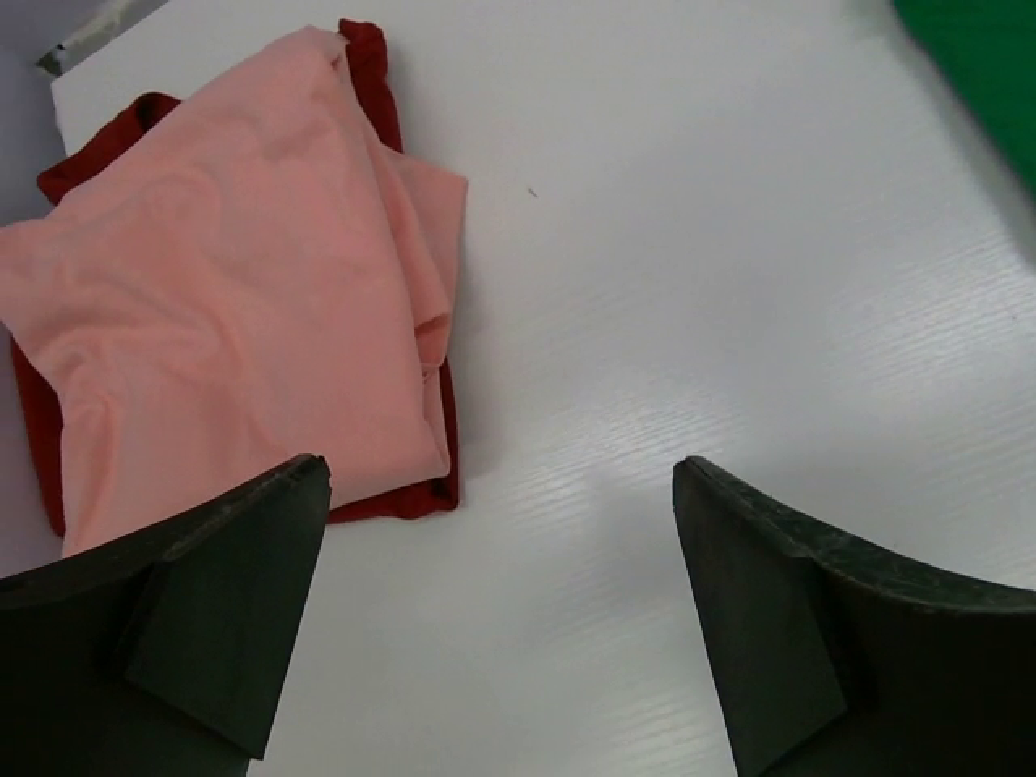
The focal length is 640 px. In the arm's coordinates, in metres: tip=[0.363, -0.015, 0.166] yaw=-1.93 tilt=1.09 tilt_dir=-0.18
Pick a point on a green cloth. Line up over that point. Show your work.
Green cloth: pixel (980, 41)
Where the gripper would land: (616, 485)
Error right in the picture ≈ 0.158 m
Error up in the picture ≈ 0.179 m
Picture right, in the arm's axes = (cos(yaw), sin(yaw)) = (cos(-1.93), sin(-1.93)) = (-0.352, -0.936)
Picture up, in the arm's axes = (-sin(yaw), cos(yaw)) = (0.936, -0.352)
Move = error right × picture right + error up × picture up = 0.158 × (-0.352, -0.936) + 0.179 × (0.936, -0.352) = (0.112, -0.211) m
Goal = tip + move = (0.363, -0.015) + (0.112, -0.211) = (0.475, -0.226) m
Distance to move = √(0.112² + (-0.211)²) = 0.239 m
Lined up before the move (within 0.02 m)? 0.239 ≥ 0.02, so no
